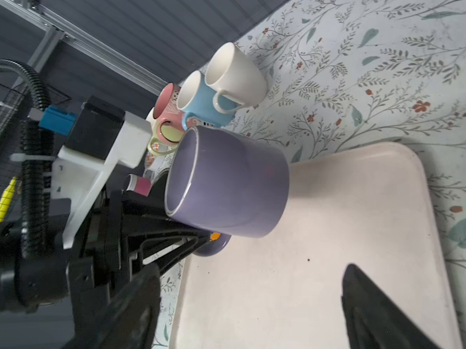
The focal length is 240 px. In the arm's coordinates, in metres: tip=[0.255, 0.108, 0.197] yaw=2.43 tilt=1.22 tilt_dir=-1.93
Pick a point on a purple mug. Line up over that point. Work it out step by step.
Purple mug: pixel (233, 184)
Going straight down, the gripper lands at: (394, 296)
Gap right in the image ~ -0.052 m
Gap up in the image ~ 0.068 m
Image right, in the arm's axes = (cos(yaw), sin(yaw)) = (cos(2.43), sin(2.43)) = (-0.757, 0.653)
Image up, in the arm's axes = (-sin(yaw), cos(yaw)) = (-0.653, -0.757)
Move = gap right * image right + gap up * image up = -0.052 * (-0.757, 0.653) + 0.068 * (-0.653, -0.757) = (-0.005, -0.085) m
Target = tip + move = (0.255, 0.108) + (-0.005, -0.085) = (0.250, 0.023) m
Length of the move = sqrt((-0.005)**2 + (-0.085)**2) = 0.085 m
Already lined up (within 0.02 m)? 0.085 >= 0.02, so no
